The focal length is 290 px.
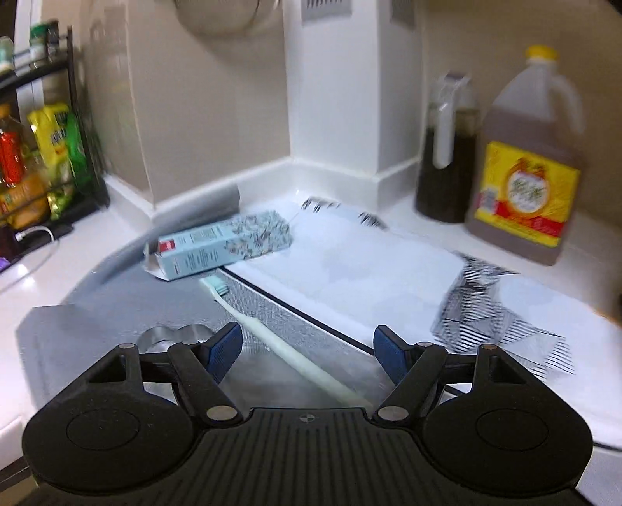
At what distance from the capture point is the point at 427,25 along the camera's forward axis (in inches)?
12.06

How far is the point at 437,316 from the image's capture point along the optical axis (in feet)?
0.673

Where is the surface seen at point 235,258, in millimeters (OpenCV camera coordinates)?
(-71, -1, 281)

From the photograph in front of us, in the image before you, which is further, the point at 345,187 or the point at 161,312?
the point at 345,187

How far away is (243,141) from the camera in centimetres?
35.5

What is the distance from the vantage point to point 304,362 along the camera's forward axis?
7.22 inches

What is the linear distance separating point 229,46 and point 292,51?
9.6cm

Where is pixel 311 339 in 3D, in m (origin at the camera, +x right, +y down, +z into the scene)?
(0.003, 0.057, 0.201)

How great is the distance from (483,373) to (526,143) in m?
0.289

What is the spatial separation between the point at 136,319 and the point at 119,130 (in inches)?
9.92

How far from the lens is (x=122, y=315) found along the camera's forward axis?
0.707 feet

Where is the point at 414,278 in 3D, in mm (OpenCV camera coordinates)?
(93, 17, 242)

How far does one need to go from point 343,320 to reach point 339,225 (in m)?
0.146

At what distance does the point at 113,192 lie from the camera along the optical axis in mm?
415

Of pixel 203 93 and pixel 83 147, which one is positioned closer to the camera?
pixel 203 93

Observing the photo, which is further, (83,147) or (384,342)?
(83,147)

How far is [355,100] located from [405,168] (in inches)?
4.93

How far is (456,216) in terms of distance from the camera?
0.349 m

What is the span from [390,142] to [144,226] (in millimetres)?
333

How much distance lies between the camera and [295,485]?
0.125ft

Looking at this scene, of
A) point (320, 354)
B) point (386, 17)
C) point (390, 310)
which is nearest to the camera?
point (320, 354)

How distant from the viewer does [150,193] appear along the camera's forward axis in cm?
29.4

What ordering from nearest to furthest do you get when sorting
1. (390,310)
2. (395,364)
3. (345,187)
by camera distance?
(395,364)
(390,310)
(345,187)
